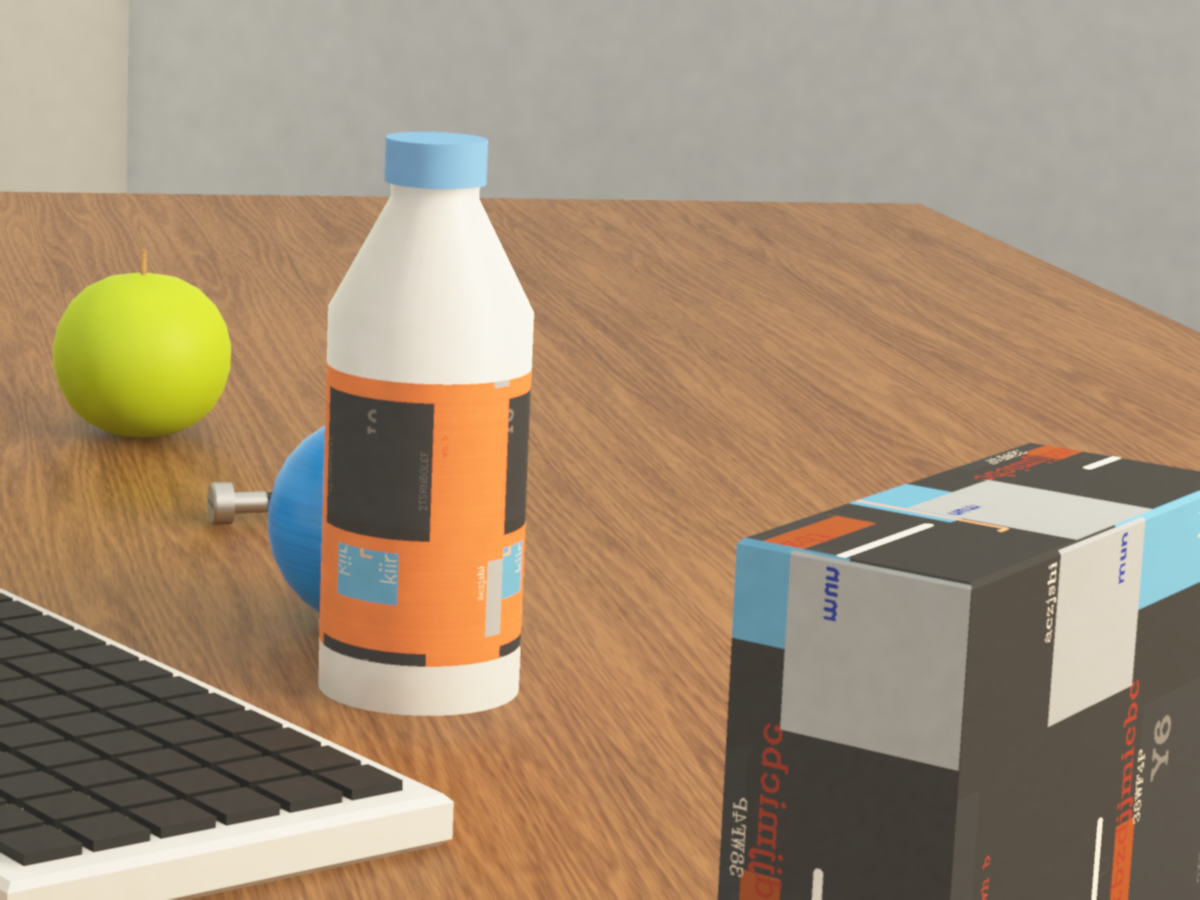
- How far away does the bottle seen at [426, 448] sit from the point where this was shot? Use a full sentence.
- Relative to the camera, the bottle seen at [426, 448] sits at a depth of 0.94 m.
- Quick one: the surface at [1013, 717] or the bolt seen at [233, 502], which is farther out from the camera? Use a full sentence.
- Between the bolt seen at [233, 502] and the surface at [1013, 717], the object deeper in the scene is the bolt seen at [233, 502].
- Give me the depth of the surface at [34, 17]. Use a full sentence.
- The surface at [34, 17] appears at a camera distance of 4.38 m.
